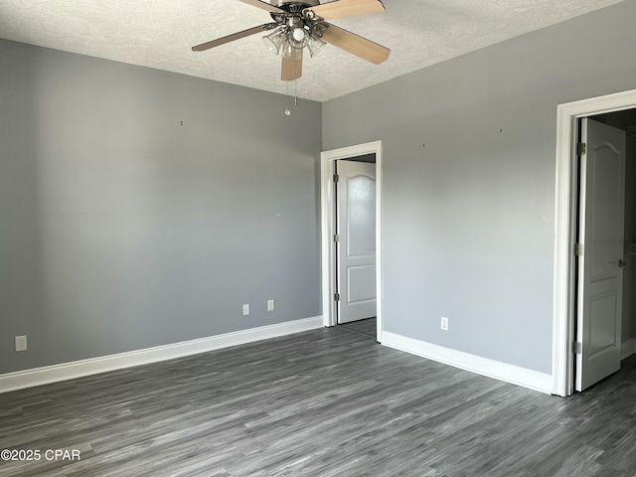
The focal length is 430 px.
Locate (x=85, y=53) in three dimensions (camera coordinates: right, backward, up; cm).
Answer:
(-198, -363, 158)

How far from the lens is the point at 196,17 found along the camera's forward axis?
2.93 m

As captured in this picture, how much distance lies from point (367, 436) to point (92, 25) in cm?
341

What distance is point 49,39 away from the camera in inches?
131

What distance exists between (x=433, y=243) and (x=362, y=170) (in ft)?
6.07

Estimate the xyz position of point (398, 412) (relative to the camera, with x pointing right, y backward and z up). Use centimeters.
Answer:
(56, -297, -122)

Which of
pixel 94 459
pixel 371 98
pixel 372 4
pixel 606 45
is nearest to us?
pixel 372 4

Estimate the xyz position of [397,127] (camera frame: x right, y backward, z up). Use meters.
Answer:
(0.81, -4.36, 1.13)

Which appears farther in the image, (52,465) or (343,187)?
(343,187)

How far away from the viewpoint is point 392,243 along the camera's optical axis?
4449mm

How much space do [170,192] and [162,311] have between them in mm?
1159

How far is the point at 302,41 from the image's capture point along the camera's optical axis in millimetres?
2283

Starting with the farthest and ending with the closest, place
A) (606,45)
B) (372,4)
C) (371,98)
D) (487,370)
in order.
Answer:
(371,98) > (487,370) > (606,45) > (372,4)

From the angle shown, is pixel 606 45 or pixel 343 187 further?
pixel 343 187

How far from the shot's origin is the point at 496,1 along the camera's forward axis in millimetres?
2764

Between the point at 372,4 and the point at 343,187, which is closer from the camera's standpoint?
the point at 372,4

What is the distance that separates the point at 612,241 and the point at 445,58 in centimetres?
209

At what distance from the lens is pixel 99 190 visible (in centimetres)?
378

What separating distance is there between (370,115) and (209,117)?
172 centimetres

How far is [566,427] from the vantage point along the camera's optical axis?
273 centimetres

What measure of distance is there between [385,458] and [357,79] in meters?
3.49

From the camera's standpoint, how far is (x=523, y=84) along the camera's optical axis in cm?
333

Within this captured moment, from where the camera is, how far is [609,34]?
286cm
